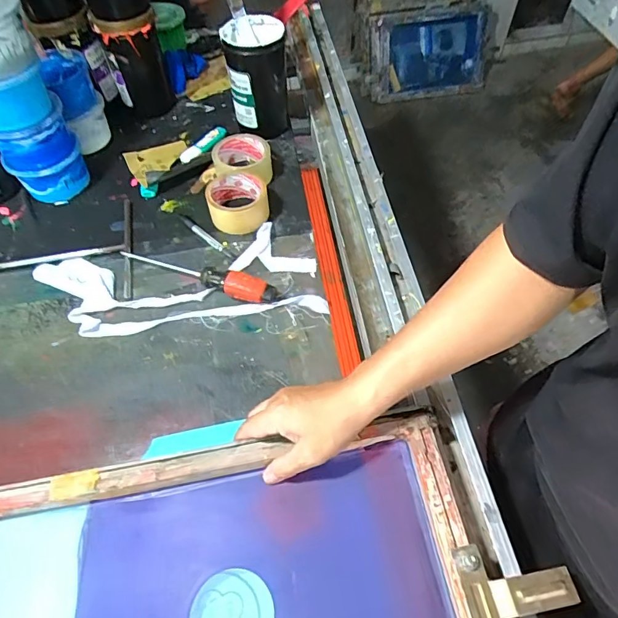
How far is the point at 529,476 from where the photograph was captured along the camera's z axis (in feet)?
1.547

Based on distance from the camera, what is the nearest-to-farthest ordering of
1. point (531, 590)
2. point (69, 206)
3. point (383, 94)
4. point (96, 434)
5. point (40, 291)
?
point (531, 590)
point (96, 434)
point (40, 291)
point (69, 206)
point (383, 94)

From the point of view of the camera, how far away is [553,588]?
375 millimetres

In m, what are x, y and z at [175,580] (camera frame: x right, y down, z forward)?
(-0.124, 0.253, 0.422)

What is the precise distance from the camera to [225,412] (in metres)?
0.526

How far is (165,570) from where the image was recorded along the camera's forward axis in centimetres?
42.6

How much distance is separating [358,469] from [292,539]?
0.303 ft

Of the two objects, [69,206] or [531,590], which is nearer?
[531,590]

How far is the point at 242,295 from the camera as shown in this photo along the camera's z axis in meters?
0.605

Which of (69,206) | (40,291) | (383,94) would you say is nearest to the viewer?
(40,291)

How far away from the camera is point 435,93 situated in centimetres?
245.8

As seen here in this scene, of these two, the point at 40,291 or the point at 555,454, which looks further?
the point at 40,291

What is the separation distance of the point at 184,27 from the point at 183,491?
92.3 centimetres

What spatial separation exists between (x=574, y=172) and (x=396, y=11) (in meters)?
2.550

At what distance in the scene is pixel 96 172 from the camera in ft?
2.503

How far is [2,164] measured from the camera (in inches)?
26.67

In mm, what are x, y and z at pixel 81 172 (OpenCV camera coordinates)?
(-362, -217, 722)

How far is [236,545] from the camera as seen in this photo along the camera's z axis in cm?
43.6

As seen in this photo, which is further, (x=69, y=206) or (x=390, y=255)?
(x=69, y=206)

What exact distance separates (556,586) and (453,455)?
5.80 inches

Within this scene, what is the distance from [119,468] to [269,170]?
0.494 m

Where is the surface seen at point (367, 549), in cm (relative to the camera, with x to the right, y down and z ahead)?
(5.6, 23.1, 43.4)

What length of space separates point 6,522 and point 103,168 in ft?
1.801
